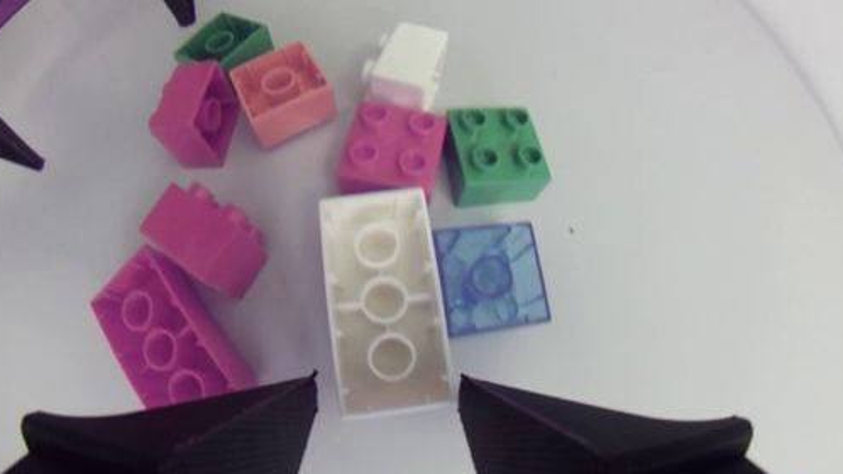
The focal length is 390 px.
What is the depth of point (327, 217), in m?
0.133
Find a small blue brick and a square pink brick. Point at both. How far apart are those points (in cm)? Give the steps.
Small blue brick: pixel (488, 259), depth: about 11.0 cm
Square pink brick: pixel (281, 85), depth: about 12.8 cm
Gap across the image: about 9.8 cm
Depth gap = 12.8 - 11.0 = 1.8 cm
Straight-line distance = sqrt(gap across the image^2 + depth gap^2) = sqrt(9.8^2 + 1.8^2) = 10.0 cm
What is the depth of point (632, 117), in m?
0.150
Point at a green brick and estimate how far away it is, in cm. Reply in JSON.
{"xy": [496, 161], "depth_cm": 11.5}
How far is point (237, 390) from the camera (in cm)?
10.2
